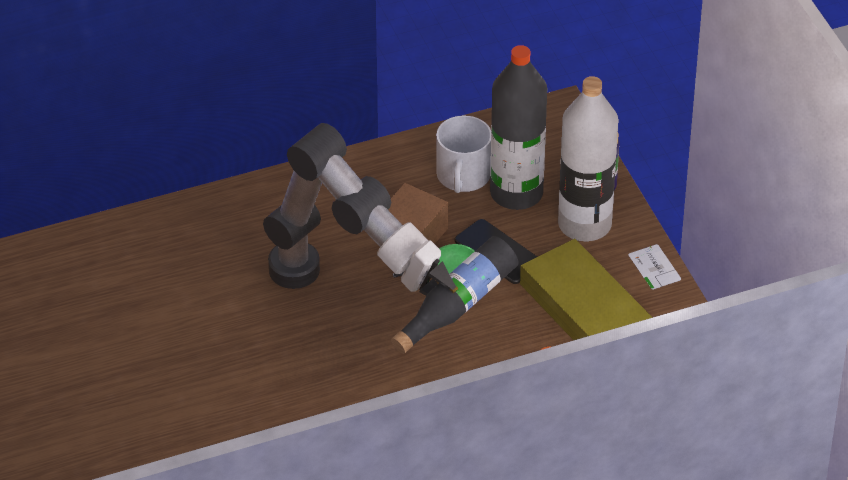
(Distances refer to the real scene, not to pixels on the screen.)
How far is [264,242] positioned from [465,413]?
2.886 feet

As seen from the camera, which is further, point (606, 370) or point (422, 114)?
point (422, 114)

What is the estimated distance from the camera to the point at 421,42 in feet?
21.418

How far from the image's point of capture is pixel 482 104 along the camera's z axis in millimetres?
6392

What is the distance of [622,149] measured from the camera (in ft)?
20.655

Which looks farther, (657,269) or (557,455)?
(657,269)

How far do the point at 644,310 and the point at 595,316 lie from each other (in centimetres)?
7.8

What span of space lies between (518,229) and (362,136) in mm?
1470

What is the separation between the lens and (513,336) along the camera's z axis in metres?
4.698

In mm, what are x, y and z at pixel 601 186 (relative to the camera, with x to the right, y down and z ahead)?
(283, -85, 4757)

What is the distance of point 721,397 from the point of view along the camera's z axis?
13.919 ft

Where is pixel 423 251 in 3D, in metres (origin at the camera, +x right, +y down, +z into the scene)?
(-0.001, 0.017, 4.475)

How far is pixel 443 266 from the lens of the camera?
4.496 meters

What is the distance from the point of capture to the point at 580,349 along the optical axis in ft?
13.290

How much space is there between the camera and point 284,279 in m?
4.752

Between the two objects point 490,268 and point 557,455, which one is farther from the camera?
point 490,268

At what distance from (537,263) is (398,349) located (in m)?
0.356
